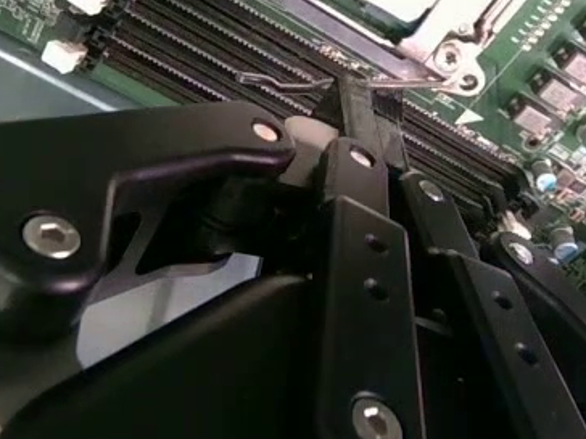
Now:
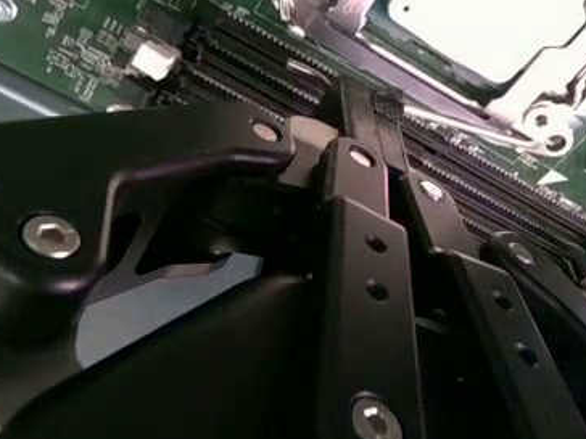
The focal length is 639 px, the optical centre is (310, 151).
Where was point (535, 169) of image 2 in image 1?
[452, 109]
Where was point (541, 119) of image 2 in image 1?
[450, 57]
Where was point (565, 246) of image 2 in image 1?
[486, 185]
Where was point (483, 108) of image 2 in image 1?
[396, 47]
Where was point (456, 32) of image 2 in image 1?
out of view
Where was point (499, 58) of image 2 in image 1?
out of view
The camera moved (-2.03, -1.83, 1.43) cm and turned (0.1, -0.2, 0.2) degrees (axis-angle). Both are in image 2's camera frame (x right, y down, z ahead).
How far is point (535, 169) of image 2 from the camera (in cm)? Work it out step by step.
In image 1: (452, 109)
Lens distortion: small
Corrected for the turn = (452, 109) rotated by (-0.1, 0.2, -0.2) degrees = (454, 110)
Parallax in x = 454 − 535 = -81 px
Pixels from centre = 454 − 310 = 144 px
Depth = (focal length × move right − pixels from centre × move ahead) ÷ parallax = (639 × (-2.03) − 144 × 1.43) ÷ (-81) = (-1297.17 − 205.92) ÷ (-81) = -1503.09 ÷ (-81) = 18.6 cm
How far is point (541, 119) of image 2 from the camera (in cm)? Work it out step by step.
In image 1: (450, 57)
Lens distortion: small
Corrected for the turn = (450, 57) rotated by (-0.1, 0.2, -0.2) degrees = (452, 58)
Parallax in x = 452 − 541 = -89 px
Pixels from centre = 452 − 310 = 142 px
Depth = (focal length × move right − pixels from centre × move ahead) ÷ parallax = (639 × (-2.03) − 142 × 1.43) ÷ (-89) = (-1297.17 − 203.06) ÷ (-89) = -1500.23 ÷ (-89) = 16.9 cm
